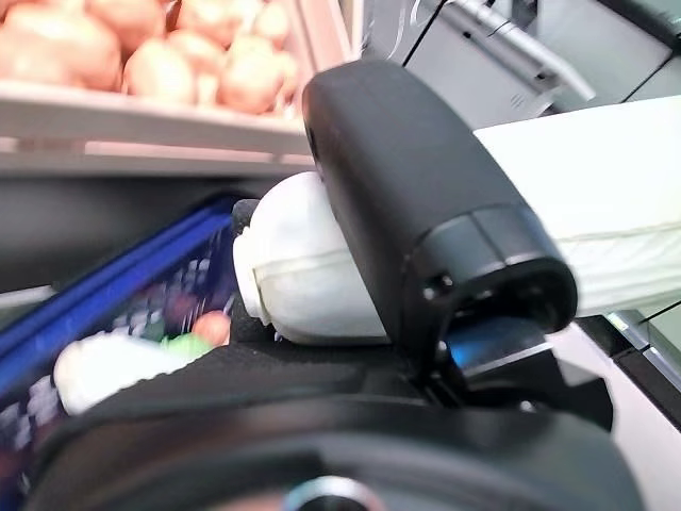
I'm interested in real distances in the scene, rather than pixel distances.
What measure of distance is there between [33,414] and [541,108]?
1.548m

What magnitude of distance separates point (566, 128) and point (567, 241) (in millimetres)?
37

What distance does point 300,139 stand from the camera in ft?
1.230

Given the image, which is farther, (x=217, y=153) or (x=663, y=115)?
(x=217, y=153)

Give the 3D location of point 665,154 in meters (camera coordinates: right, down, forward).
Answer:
(0.094, -0.027, 0.092)

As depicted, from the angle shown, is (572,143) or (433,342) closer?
(433,342)

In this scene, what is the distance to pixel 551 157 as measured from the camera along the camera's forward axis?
0.094 metres

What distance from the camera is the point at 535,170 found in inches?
3.62

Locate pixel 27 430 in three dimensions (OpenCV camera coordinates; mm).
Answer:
(-261, 151, 265)

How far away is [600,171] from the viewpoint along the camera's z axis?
9.1 centimetres

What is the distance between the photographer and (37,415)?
0.885 feet

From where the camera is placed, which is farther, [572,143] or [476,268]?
[572,143]

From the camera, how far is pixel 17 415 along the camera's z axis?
0.821ft

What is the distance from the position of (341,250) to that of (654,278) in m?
0.092

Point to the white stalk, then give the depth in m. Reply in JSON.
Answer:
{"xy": [303, 273], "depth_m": 0.094}

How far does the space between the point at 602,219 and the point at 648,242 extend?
0.053 feet

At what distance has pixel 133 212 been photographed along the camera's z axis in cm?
40.4

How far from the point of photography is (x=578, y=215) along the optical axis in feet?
0.288
